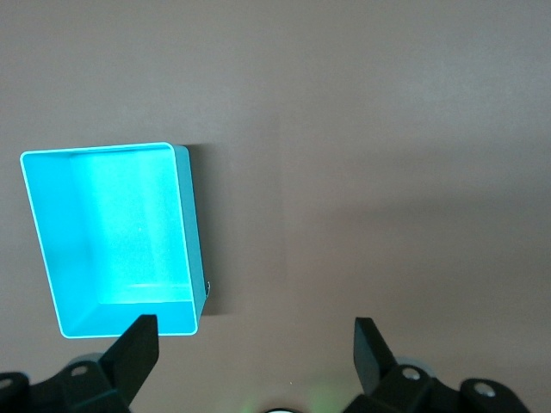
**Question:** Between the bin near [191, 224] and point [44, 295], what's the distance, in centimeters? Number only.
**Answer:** 35.7

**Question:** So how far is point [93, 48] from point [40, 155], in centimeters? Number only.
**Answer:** 19.8

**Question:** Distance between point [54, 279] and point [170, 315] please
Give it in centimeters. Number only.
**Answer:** 20.3

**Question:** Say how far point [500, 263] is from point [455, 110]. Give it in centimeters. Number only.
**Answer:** 29.8

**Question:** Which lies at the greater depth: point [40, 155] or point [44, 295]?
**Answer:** point [44, 295]

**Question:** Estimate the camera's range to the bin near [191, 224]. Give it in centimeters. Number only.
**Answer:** 58.6

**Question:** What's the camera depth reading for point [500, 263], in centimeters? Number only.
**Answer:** 61.6

